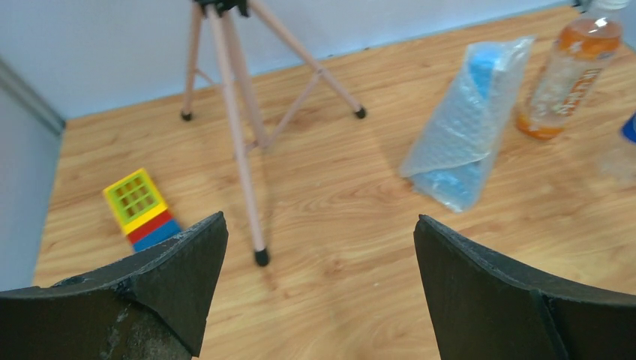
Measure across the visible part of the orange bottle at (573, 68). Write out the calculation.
Physical size ≈ 6.9 cm
Endpoints: (550, 54), (594, 81)
Size in the image = √((594 − 550)² + (81 − 54)²) = 52 px
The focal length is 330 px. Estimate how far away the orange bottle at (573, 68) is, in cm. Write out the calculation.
Distance = focal length × physical size ÷ size in the image = 330 × 6.9 ÷ 52 = 43.8 cm
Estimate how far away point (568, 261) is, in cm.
41.7
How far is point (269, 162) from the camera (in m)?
0.535
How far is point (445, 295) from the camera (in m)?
0.113
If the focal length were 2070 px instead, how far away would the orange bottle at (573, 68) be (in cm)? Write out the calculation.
Distance = focal length × physical size ÷ size in the image = 2070 × 6.9 ÷ 52 = 274.7 cm
